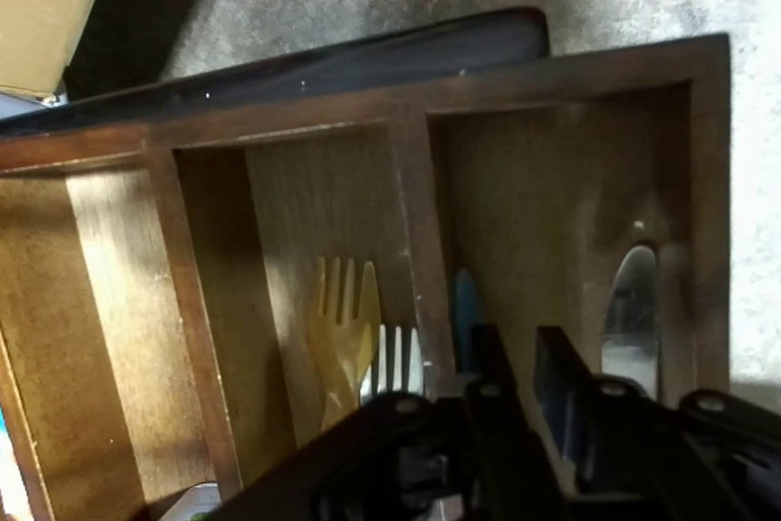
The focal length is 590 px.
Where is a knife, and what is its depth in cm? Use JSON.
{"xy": [628, 331], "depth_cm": 17.5}
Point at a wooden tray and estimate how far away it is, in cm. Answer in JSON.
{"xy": [143, 231], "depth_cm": 21.1}
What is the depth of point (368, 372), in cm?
20.0
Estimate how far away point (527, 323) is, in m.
0.187
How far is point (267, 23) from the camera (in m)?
0.911
